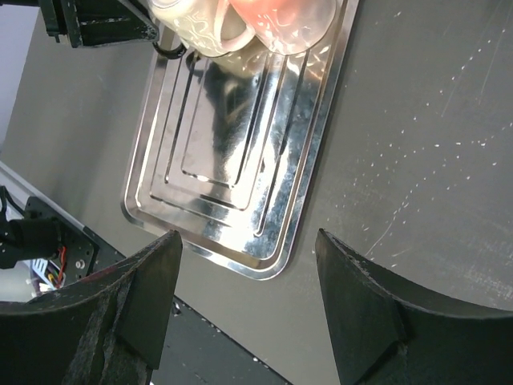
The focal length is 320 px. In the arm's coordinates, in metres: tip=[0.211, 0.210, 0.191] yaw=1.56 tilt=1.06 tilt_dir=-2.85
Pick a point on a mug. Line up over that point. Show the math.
Mug: at (193, 19)
Where the gripper would land: (336, 234)
Gap right in the picture ≈ -0.125 m
Gap up in the picture ≈ 0.220 m
Picture right, in the arm's axes = (cos(yaw), sin(yaw)) = (cos(1.56), sin(1.56)) = (0.011, 1.000)
Picture up, in the arm's axes = (-sin(yaw), cos(yaw)) = (-1.000, 0.011)
Move = gap right × picture right + gap up × picture up = -0.125 × (0.011, 1.000) + 0.220 × (-1.000, 0.011) = (-0.221, -0.123) m
Target = tip + move = (0.211, 0.210) + (-0.221, -0.123) = (-0.010, 0.087) m
Distance to move = √((-0.221)² + (-0.123)²) = 0.253 m
Lined up before moving (within 0.02 m)? 0.253 ≥ 0.02, so no
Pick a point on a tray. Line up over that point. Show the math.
Tray: at (227, 142)
Where the gripper would land: (336, 234)
Gap right in the picture ≈ -0.125 m
Gap up in the picture ≈ 0.107 m
Picture right, in the arm's axes = (cos(yaw), sin(yaw)) = (cos(1.56), sin(1.56)) = (0.011, 1.000)
Picture up, in the arm's axes = (-sin(yaw), cos(yaw)) = (-1.000, 0.011)
Move = gap right × picture right + gap up × picture up = -0.125 × (0.011, 1.000) + 0.107 × (-1.000, 0.011) = (-0.108, -0.124) m
Target = tip + move = (0.211, 0.210) + (-0.108, -0.124) = (0.103, 0.086) m
Distance to move = √((-0.108)² + (-0.124)²) = 0.164 m
Lined up before moving (within 0.02 m)? 0.164 ≥ 0.02, so no
